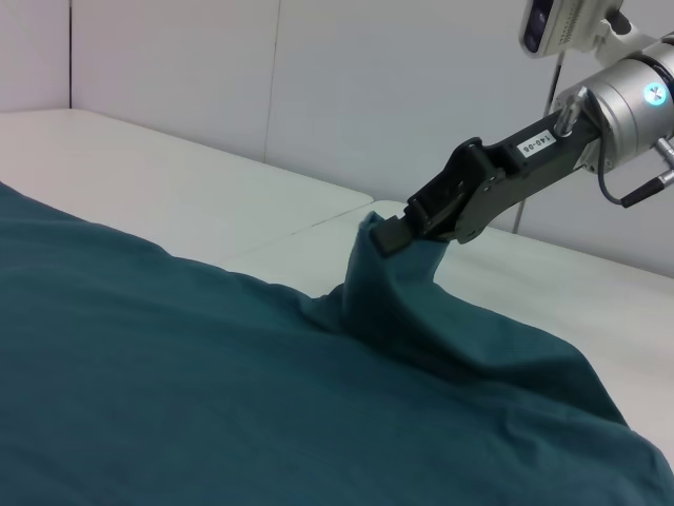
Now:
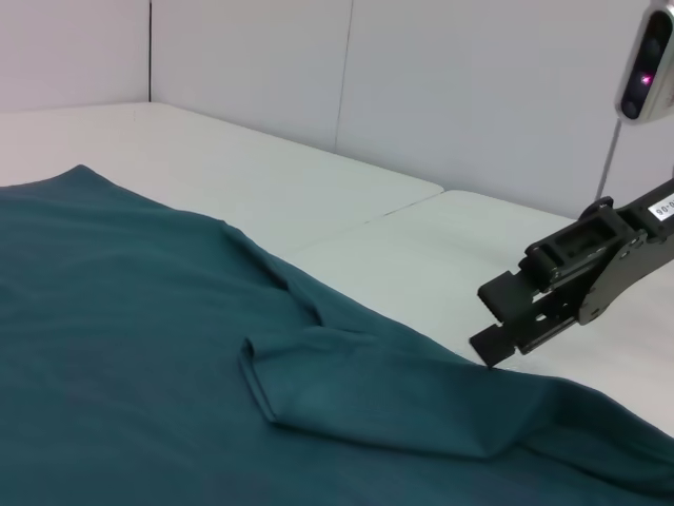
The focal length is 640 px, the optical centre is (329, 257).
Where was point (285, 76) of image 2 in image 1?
[213, 84]
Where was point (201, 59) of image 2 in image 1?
[125, 65]
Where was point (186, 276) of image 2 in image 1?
[95, 293]
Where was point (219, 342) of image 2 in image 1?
[125, 363]
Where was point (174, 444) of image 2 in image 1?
[65, 479]
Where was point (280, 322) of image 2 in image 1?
[194, 339]
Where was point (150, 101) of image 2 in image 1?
[70, 108]
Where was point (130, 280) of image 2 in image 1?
[31, 298]
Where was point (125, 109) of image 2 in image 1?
[43, 116]
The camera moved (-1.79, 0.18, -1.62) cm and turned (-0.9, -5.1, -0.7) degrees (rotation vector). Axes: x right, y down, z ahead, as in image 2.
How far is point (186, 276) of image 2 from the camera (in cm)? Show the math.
Match in image 1: (95, 293)
Lens distortion: small
With the camera's turn undone = (95, 293) rotated by (0.9, 5.1, 0.7) degrees = (158, 280)
Disparity in x = 158 - 186 = -28 px
Pixels from centre = 158 - 329 = -171 px
Depth = (focal length × move right - pixels from centre × move ahead) / disparity = (640 × (-1.79) - (-171) × (-1.62)) / (-28) = (-1145.6 - 277.02) / (-28) = -1422.62 / (-28) = 50.8 cm
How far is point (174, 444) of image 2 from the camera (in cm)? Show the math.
Match in image 1: (65, 479)
Lens distortion: small
With the camera's turn undone = (65, 479) rotated by (0.9, 5.1, 0.7) degrees = (128, 458)
Disparity in x = 128 - 174 = -46 px
Pixels from centre = 128 - 329 = -201 px
Depth = (focal length × move right - pixels from centre × move ahead) / disparity = (640 × (-1.79) - (-201) × (-1.62)) / (-46) = (-1145.6 - 325.62) / (-46) = -1471.22 / (-46) = 32.0 cm
